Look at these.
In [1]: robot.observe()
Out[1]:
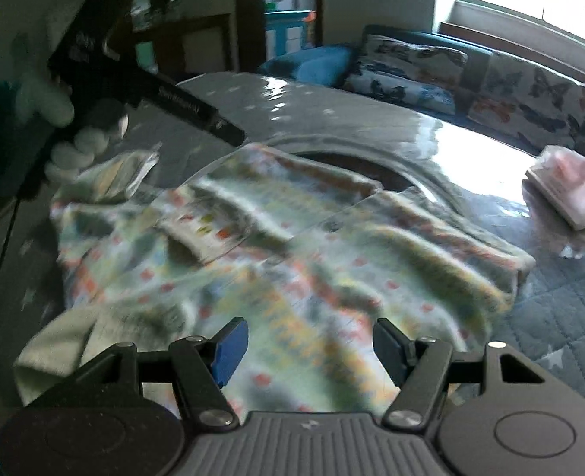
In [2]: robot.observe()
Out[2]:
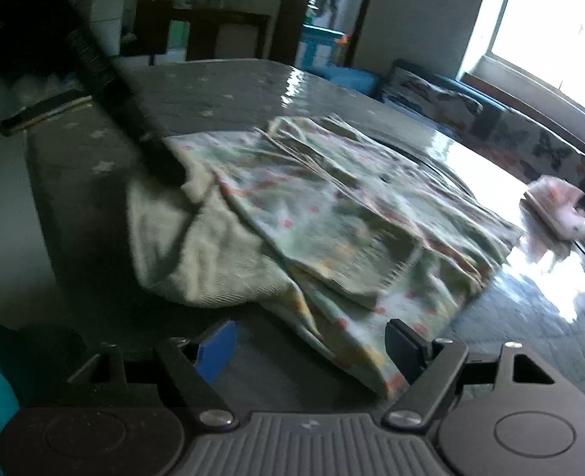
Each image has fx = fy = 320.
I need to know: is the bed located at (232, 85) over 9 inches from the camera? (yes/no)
yes
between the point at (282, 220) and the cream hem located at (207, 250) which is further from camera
the point at (282, 220)
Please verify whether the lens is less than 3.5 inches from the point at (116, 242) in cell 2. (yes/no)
no
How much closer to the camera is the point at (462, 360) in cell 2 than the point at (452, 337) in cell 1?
4.6 inches
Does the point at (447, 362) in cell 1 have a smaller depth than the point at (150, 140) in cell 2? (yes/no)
yes
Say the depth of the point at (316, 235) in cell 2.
9.6 inches
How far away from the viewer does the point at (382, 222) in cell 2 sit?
10.4 inches
